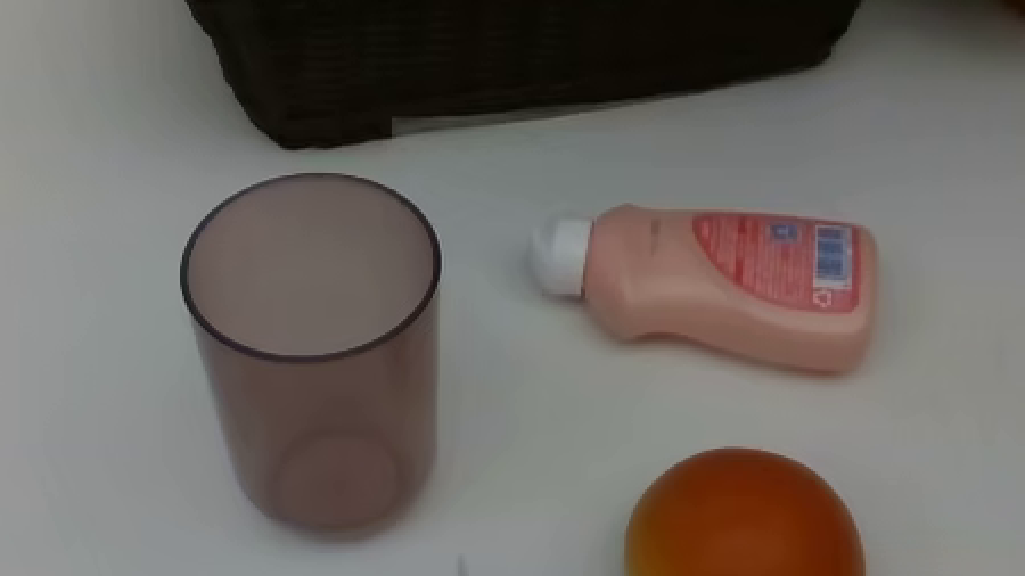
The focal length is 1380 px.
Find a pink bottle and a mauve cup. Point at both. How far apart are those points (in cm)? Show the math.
Pink bottle: pixel (768, 288), depth ≈ 44.7 cm
Mauve cup: pixel (308, 276), depth ≈ 39.0 cm
Offset across the image ≈ 14.3 cm
Depth offset = 44.7 - 39.0 = 5.7 cm
Straight-line distance = √(offset across the image² + depth offset²) = √(14.3² + 5.7²) = 15.4 cm
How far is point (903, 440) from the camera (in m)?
0.45
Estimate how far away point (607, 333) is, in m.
0.48
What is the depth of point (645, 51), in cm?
52.1
